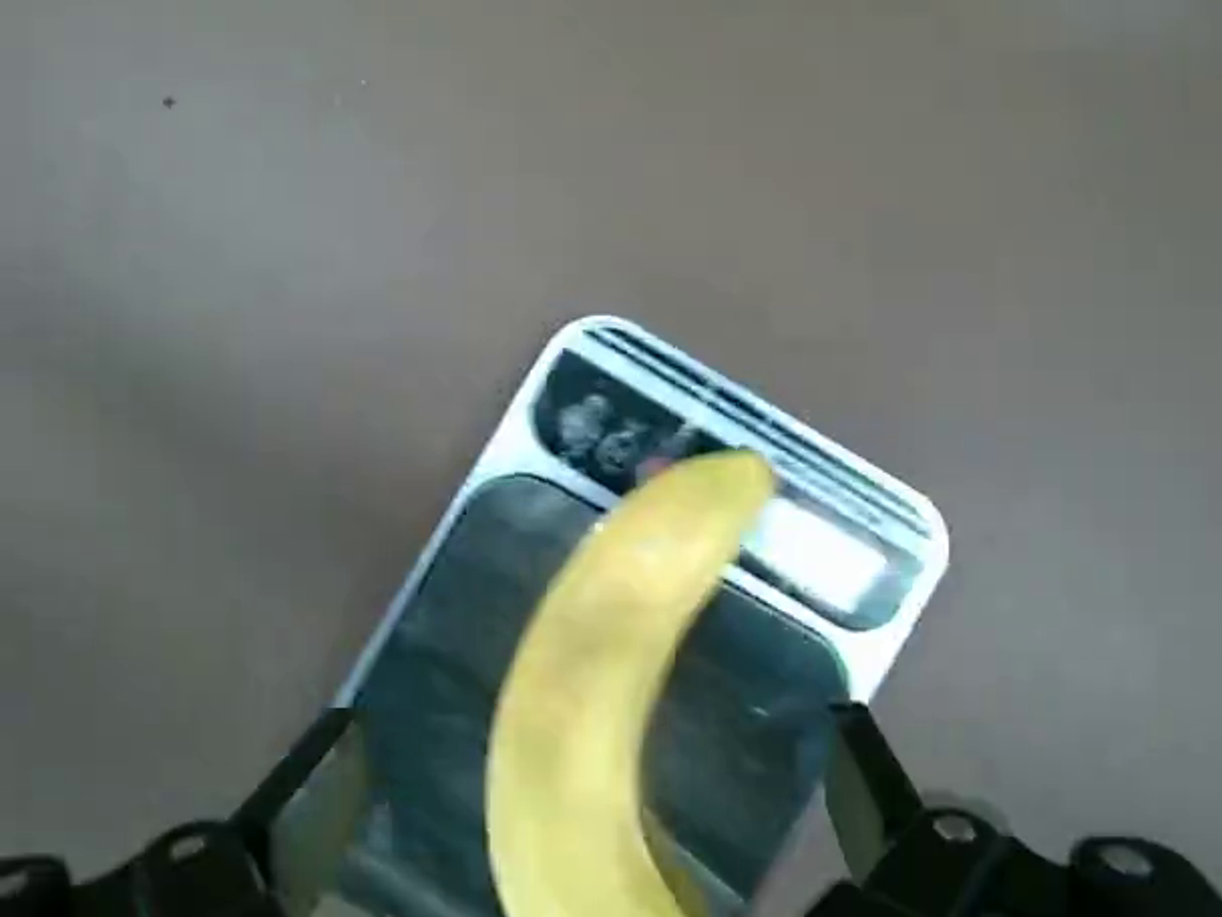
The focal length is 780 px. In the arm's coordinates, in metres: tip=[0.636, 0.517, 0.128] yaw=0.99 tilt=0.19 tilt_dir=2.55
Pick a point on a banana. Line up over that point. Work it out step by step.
Banana: at (603, 696)
Where the gripper would land: (615, 652)
Offset right in the picture ~ -0.003 m
Offset up in the picture ~ -0.012 m
Picture right, in the arm's axes = (cos(yaw), sin(yaw)) = (cos(0.99), sin(0.99)) = (0.549, 0.836)
Picture up, in the arm's axes = (-sin(yaw), cos(yaw)) = (-0.836, 0.549)
Move = offset right * picture right + offset up * picture up = -0.003 * (0.549, 0.836) + (-0.012) * (-0.836, 0.549) = (0.008, -0.009) m
New position = tip + move = (0.636, 0.517) + (0.008, -0.009) = (0.644, 0.508) m
Length of the move = sqrt(0.008**2 + (-0.009)**2) = 0.012 m
Lined up before the move (within 0.02 m)? 0.012 < 0.02, so yes
